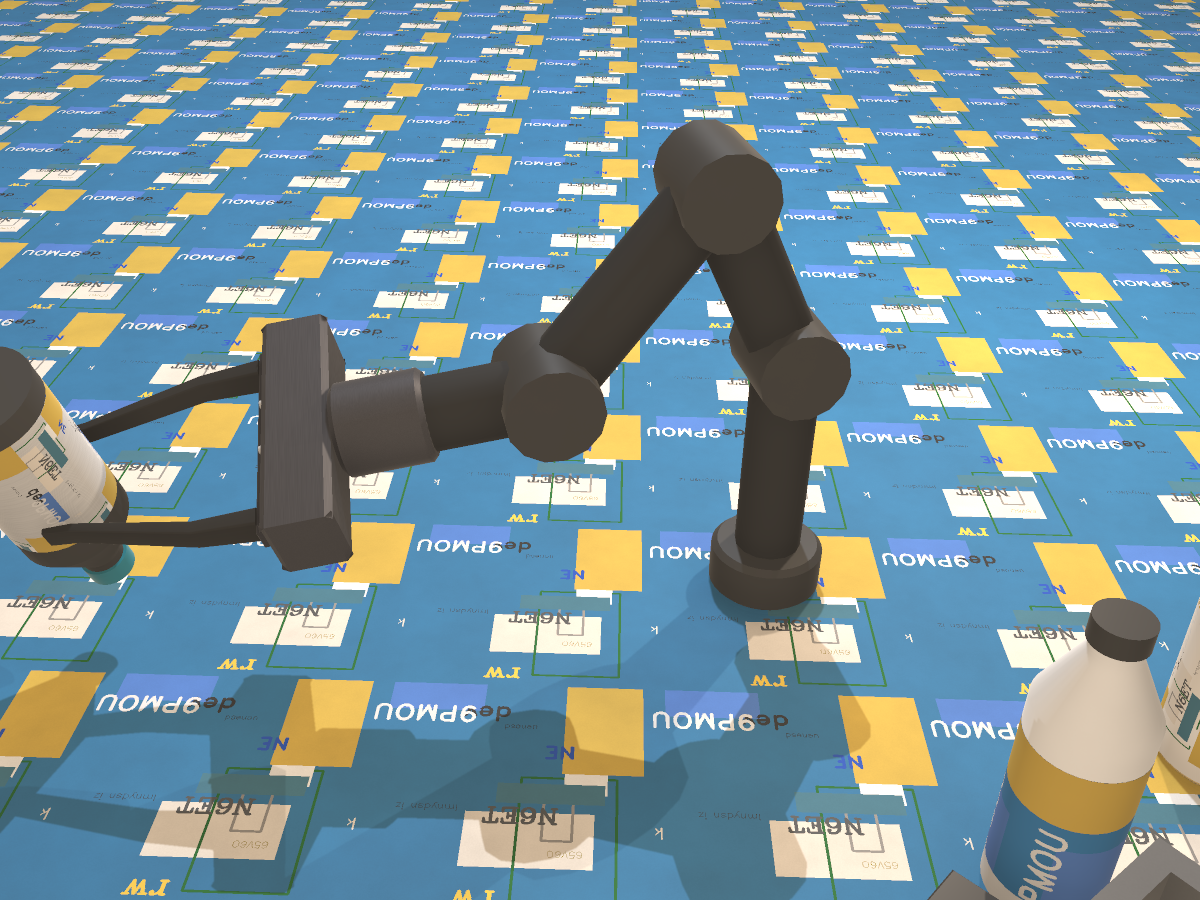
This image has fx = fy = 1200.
[request] What depth would a depth sensor at the camera report for the bottle at (x=53, y=477)? Give it in millimetres. Answer in JSON.
[reply] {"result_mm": 664}
[request] What depth would a depth sensor at the camera report for the spot at pixel (x=935, y=481)? Give it in millimetres. Answer in JSON.
[reply] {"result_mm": 978}
[request] What depth would a depth sensor at the camera report for the spot at pixel (x=822, y=453)? Give it in millimetres. Answer in JSON.
[reply] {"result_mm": 1011}
[request] What depth would a depth sensor at the camera report for the spot at pixel (x=281, y=63)? Give it in millimetres. Answer in JSON.
[reply] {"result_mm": 2025}
